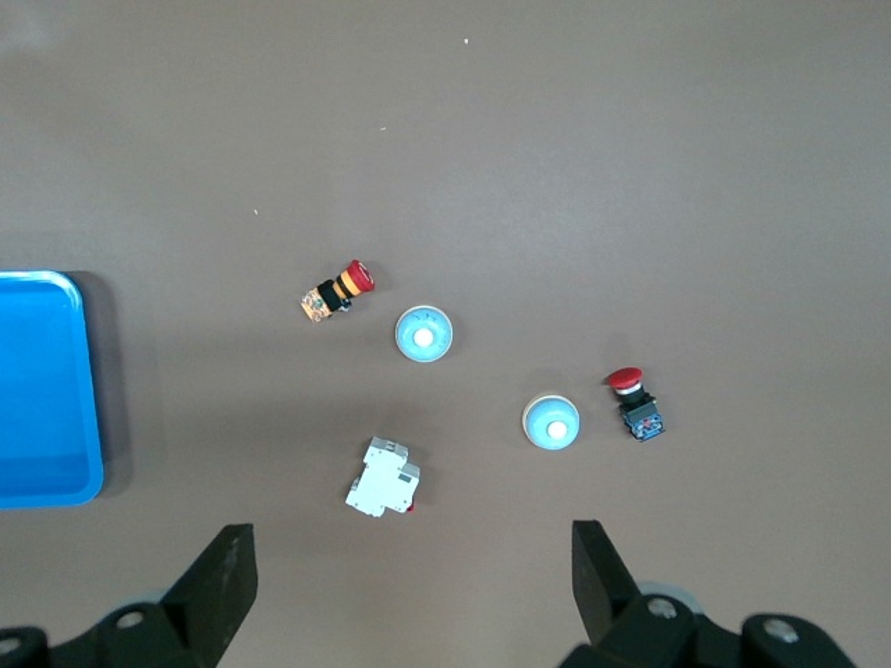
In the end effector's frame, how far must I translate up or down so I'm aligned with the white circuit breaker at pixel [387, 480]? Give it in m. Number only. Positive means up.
-0.149
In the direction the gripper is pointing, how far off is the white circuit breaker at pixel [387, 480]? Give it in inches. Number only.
16.4
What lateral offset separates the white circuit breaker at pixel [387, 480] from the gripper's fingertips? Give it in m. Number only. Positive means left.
0.053
